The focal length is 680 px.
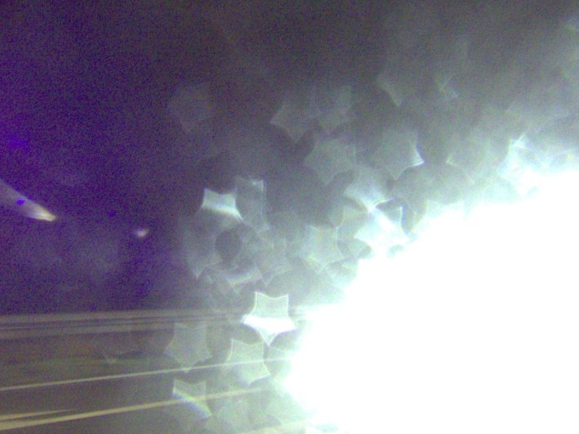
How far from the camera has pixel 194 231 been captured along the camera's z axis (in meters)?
16.1

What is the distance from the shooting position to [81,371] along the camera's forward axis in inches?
338

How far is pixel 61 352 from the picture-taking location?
33.2 ft

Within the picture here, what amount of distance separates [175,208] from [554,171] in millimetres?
35211

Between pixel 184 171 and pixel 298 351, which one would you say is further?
pixel 184 171

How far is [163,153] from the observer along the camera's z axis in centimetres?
1567

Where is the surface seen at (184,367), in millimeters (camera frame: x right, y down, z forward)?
(-1532, 2101, 9664)

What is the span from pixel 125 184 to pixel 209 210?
2439mm

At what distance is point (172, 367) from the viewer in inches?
376

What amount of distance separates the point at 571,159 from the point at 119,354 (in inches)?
1636

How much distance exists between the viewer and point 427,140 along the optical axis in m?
24.6

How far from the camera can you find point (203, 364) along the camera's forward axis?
32.6ft

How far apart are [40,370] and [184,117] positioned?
823 centimetres

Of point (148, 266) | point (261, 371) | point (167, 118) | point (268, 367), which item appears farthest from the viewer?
point (167, 118)

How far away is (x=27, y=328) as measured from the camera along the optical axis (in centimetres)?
843

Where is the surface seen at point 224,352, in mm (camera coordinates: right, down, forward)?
(-1086, 2152, 11120)

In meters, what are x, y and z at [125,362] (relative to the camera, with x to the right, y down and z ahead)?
(-2.31, 1.97, 9.30)

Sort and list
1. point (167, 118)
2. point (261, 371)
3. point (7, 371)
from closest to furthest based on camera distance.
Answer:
point (7, 371), point (261, 371), point (167, 118)

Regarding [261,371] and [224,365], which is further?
[224,365]

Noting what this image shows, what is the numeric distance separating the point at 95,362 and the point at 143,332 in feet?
7.70

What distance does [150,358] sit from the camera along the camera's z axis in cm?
990

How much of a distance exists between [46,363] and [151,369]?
4.74ft

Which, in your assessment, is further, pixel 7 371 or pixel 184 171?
pixel 184 171
